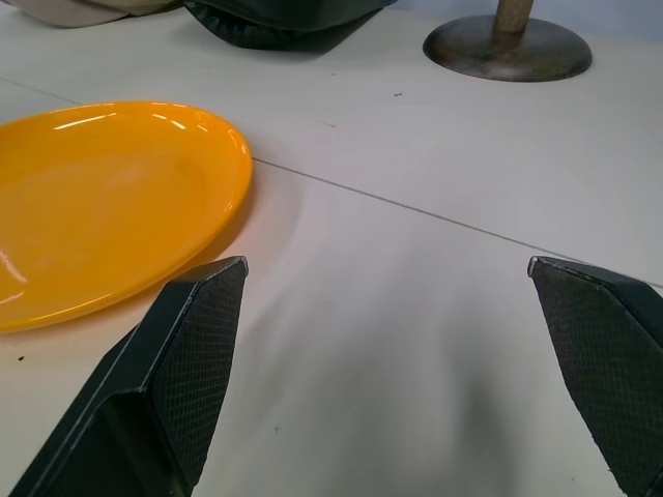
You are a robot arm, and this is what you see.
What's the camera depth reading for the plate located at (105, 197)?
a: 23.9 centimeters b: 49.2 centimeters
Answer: a: 23.9 centimeters
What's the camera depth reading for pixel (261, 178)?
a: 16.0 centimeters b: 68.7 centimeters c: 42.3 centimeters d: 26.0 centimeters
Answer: d: 26.0 centimeters
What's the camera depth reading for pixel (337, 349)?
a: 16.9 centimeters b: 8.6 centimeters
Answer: a: 16.9 centimeters
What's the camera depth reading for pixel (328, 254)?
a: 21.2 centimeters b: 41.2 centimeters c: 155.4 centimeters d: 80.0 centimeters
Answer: a: 21.2 centimeters
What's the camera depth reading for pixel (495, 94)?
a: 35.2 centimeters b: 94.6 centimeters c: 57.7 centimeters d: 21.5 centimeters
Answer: a: 35.2 centimeters
